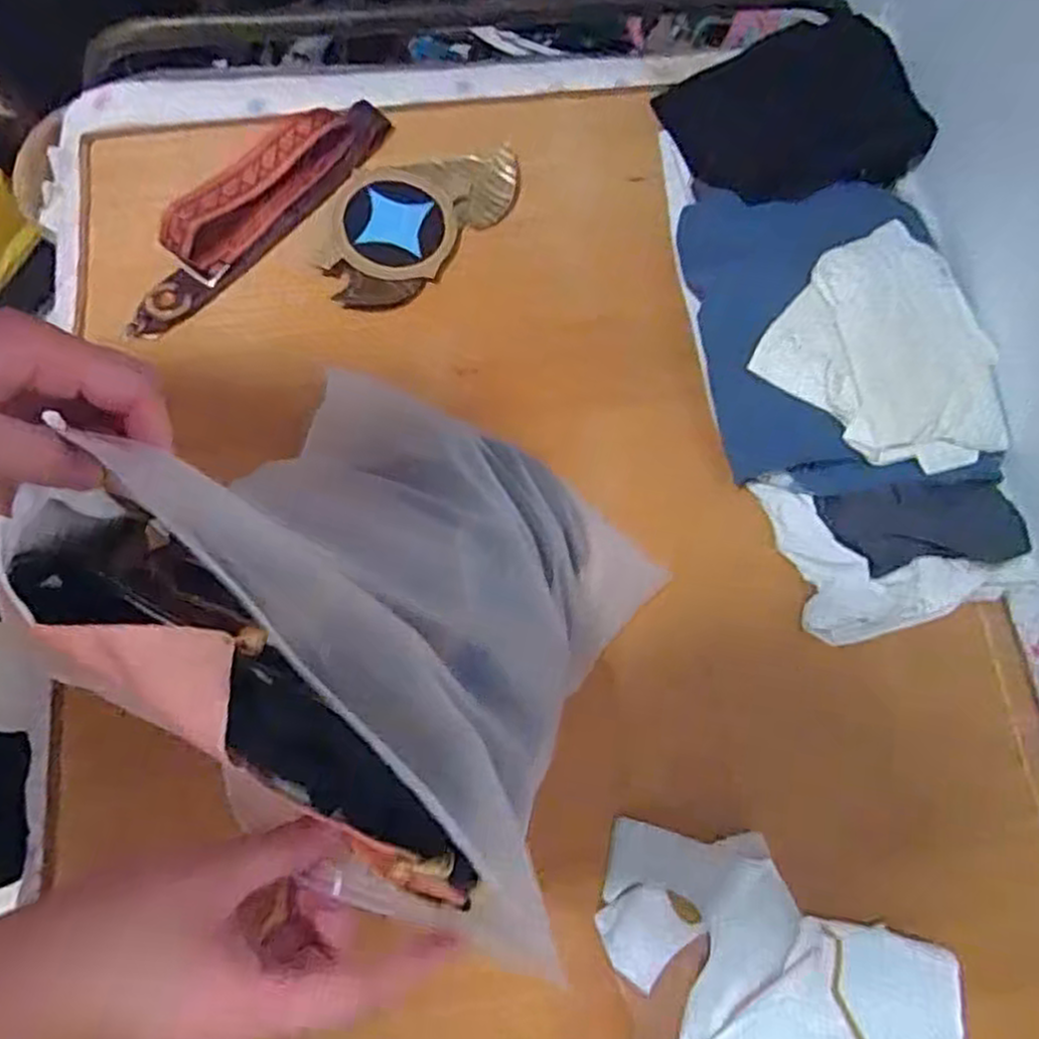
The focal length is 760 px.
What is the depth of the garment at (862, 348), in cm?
62.9
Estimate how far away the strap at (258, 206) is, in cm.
68.5
